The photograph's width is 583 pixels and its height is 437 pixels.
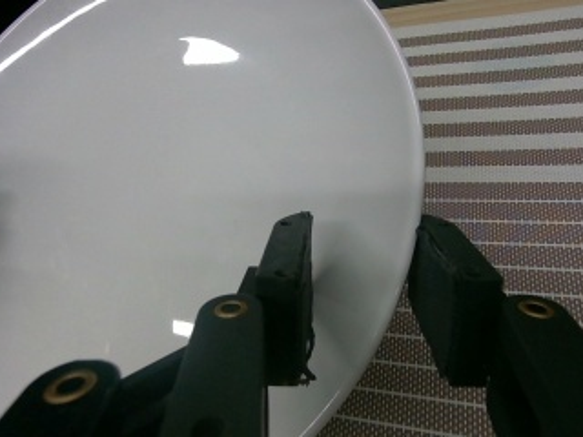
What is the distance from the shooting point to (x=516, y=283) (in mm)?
177

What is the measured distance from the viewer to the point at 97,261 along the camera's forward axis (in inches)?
5.67

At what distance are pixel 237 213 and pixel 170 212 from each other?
29 millimetres

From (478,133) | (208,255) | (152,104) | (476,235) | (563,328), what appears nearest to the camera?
(563,328)

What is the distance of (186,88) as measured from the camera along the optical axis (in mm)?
154

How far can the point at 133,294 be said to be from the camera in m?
0.132

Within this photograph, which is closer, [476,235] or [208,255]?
[208,255]

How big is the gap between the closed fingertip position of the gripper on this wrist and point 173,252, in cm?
6.1

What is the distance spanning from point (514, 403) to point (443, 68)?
0.251m

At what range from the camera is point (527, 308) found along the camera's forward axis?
0.065 metres

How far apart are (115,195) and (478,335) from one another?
0.439 feet

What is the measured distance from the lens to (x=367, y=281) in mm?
91

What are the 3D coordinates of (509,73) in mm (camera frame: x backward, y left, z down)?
(-242, -140, -93)

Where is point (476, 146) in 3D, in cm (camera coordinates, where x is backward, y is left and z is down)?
(-22.2, -10.8, -4.2)

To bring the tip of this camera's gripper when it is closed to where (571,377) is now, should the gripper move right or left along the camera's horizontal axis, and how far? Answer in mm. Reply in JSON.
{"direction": "right", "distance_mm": 18}

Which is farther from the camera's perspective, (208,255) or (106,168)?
(106,168)

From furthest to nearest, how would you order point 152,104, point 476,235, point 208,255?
point 476,235, point 152,104, point 208,255

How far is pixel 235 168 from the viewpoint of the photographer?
0.133 meters

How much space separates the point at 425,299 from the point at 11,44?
199mm

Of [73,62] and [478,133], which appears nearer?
[73,62]

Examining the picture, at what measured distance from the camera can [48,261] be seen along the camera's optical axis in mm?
152

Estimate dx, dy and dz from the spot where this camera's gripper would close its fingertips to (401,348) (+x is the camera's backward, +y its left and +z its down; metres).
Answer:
(-0.069, -0.032, 0.054)

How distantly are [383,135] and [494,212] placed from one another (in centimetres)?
13.1

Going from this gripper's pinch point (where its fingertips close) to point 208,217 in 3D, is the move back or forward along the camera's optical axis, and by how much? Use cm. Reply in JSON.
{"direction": "forward", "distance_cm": 2.1}

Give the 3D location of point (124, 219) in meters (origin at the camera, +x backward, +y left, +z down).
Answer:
(-0.148, 0.059, 0.000)

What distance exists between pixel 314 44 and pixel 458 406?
15.3cm

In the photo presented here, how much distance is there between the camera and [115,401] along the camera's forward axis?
0.191ft
